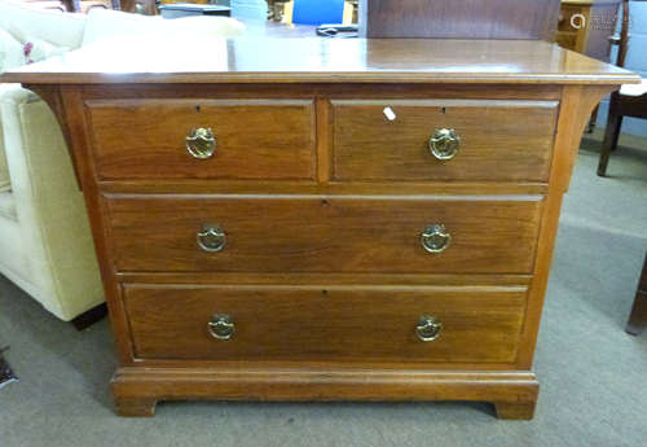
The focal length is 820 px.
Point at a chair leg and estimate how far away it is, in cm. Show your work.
Position in the image: (610, 141)
Edges: (601, 176), (616, 115)
Span in the image = sqrt((616 - 601)^2 + (176 - 115)^2) = 63 px
Physical span ≈ 30.0 cm
Depth = focal length * physical span / span in the image = 820 * 30.0 / 63 = 390.5 cm
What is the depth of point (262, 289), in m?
2.237
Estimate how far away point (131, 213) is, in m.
2.158
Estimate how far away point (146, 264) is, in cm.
221.6
